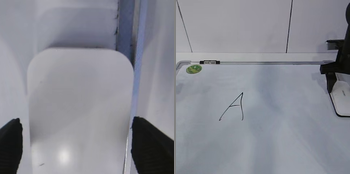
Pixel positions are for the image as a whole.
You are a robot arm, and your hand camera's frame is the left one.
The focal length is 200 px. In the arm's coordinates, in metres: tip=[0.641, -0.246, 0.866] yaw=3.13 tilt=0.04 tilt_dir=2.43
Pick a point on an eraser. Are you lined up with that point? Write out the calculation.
Eraser: at (80, 109)
Going straight down, the gripper lands at: (76, 130)
Error right in the picture ~ 0.002 m
Error up in the picture ~ 0.015 m
Picture right, in the arm's axes = (cos(yaw), sin(yaw)) = (cos(3.13), sin(3.13)) = (-1.000, 0.012)
Picture up, in the arm's axes = (-sin(yaw), cos(yaw)) = (-0.012, -1.000)
Move = error right * picture right + error up * picture up = 0.002 * (-1.000, 0.012) + 0.015 * (-0.012, -1.000) = (-0.002, -0.015) m
Goal = tip + move = (0.641, -0.246) + (-0.002, -0.015) = (0.639, -0.261) m
Distance to move = sqrt((-0.002)**2 + (-0.015)**2) = 0.015 m
Lined up (within 0.02 m)? 0.015 < 0.02, so yes
